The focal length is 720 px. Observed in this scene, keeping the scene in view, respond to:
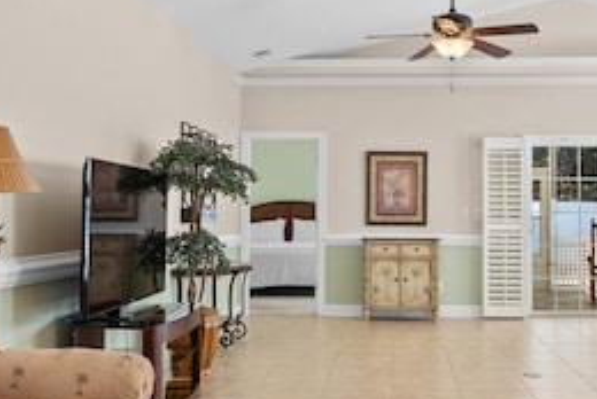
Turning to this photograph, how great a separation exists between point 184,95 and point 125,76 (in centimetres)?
132

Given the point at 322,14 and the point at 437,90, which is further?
the point at 437,90

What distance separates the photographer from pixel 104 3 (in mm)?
4448

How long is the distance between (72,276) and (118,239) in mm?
322

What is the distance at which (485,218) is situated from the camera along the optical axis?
25.0 feet

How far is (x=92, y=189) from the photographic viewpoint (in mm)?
3661

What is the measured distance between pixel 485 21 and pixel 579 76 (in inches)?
48.4

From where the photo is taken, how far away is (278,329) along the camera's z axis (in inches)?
283

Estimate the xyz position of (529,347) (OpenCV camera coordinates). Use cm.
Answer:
(202, 129, 606)

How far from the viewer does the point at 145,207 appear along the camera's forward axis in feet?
14.9

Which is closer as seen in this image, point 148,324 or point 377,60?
point 148,324

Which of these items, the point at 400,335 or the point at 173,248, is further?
the point at 400,335

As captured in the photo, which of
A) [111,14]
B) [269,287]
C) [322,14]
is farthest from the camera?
[269,287]

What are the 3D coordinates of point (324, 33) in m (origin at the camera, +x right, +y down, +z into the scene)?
(0.28, -1.64, 7.04)

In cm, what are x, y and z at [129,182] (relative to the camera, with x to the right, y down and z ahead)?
(-94, -10, 420)

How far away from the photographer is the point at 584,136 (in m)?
7.61

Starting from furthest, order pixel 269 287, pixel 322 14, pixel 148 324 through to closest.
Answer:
pixel 269 287
pixel 322 14
pixel 148 324

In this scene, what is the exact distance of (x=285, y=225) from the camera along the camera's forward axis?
33.6 feet

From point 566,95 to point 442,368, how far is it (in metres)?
3.86

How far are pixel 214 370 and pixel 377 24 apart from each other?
3776 millimetres

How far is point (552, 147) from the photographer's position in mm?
7728

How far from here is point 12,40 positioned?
3.48m

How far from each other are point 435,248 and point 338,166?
1.43 metres
